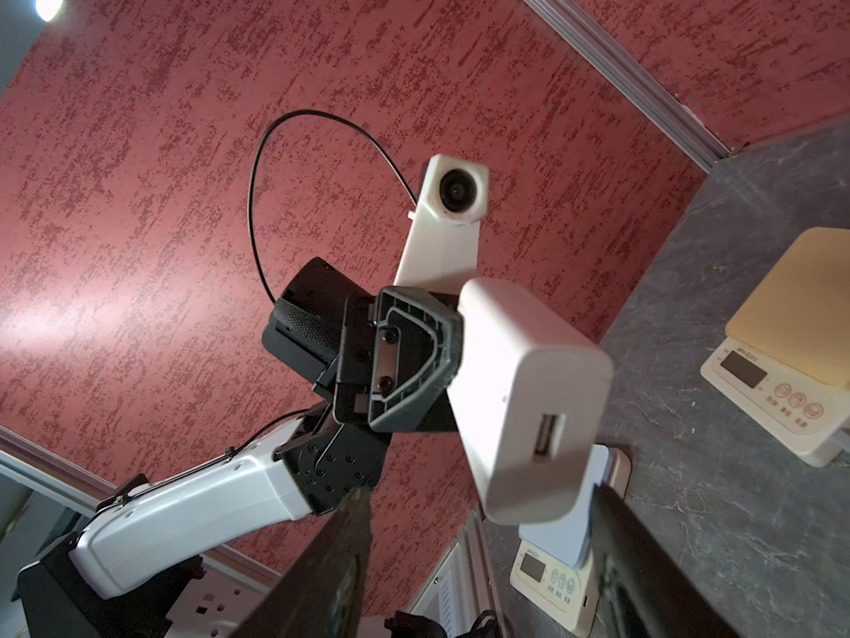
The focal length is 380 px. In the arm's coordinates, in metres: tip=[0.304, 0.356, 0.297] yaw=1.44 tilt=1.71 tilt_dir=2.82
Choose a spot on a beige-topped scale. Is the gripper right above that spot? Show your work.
Beige-topped scale: pixel (848, 323)
Spot straight below the gripper: (482, 515)
Gap right in the picture ≈ 0.158 m
Gap up in the picture ≈ 0.195 m
Picture right, in the arm's axes = (cos(yaw), sin(yaw)) = (cos(1.44), sin(1.44)) = (0.130, 0.991)
Picture up, in the arm's axes = (-sin(yaw), cos(yaw)) = (-0.991, 0.130)
Move = gap right × picture right + gap up × picture up = 0.158 × (0.130, 0.991) + 0.195 × (-0.991, 0.130) = (-0.173, 0.182) m
Target = tip + move = (0.304, 0.356) + (-0.173, 0.182) = (0.131, 0.538) m
Distance to move = √((-0.173)² + 0.182²) = 0.251 m
Lined up (within 0.02 m)? 0.251 ≥ 0.02, so no
